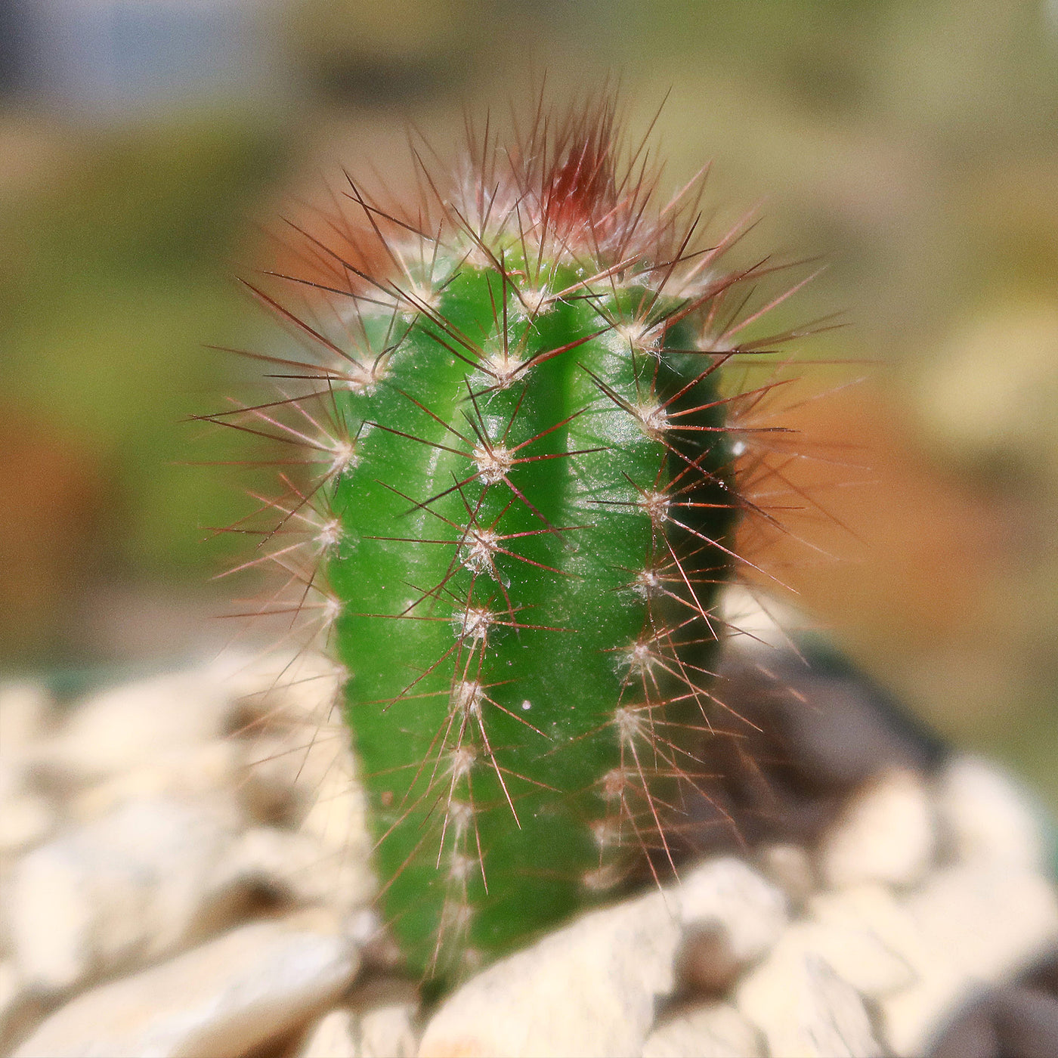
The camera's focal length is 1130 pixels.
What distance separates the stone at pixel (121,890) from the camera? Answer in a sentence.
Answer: It's roughly 0.071 m from the lens.
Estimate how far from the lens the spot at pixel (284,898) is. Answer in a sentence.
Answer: The camera is 0.077 m from the spot at pixel (284,898).
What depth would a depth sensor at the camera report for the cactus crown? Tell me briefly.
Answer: 0.059 m or so.
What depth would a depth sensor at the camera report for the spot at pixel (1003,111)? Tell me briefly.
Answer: Approximately 0.097 m.
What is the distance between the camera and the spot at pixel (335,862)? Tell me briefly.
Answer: 0.078 m.
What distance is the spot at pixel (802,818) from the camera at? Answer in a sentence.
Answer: The depth is 0.087 m.
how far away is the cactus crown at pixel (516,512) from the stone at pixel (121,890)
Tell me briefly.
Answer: Looks like 0.036 m.
